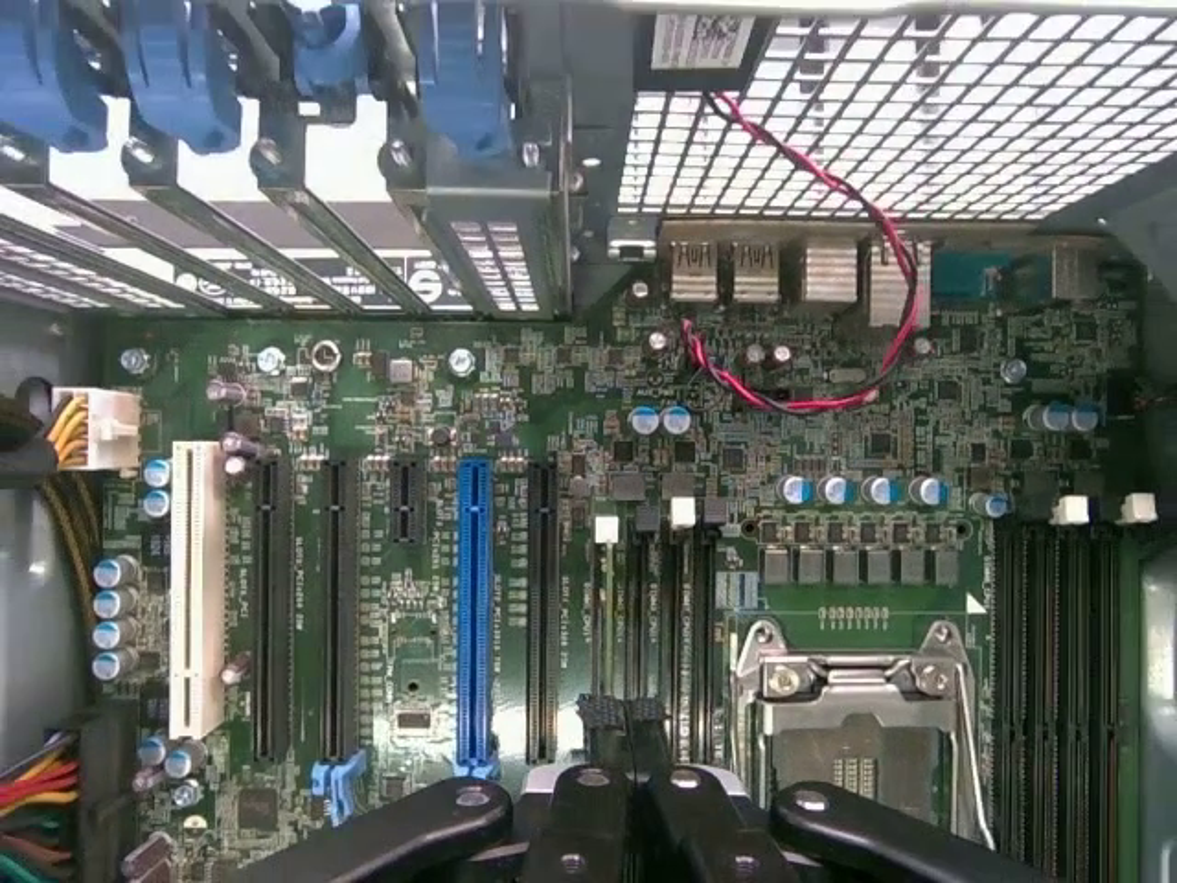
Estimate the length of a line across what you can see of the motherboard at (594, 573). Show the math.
Actual span ≈ 28.0 cm
Edge pixels: (145, 587), (1058, 560)
Span in the image = √((1058 − 145)² + (587 − 560)²) = 913 px
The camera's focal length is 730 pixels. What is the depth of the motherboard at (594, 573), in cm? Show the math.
Distance from the camera = focal length × actual span ÷ span in the image = 730 × 28.0 ÷ 913 = 22.4 cm
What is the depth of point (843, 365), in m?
0.224
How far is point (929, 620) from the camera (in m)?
0.223
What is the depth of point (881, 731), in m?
0.220
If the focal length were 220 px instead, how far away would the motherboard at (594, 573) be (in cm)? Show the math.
Distance from the camera = focal length × actual span ÷ span in the image = 220 × 28.0 ÷ 913 = 6.7 cm
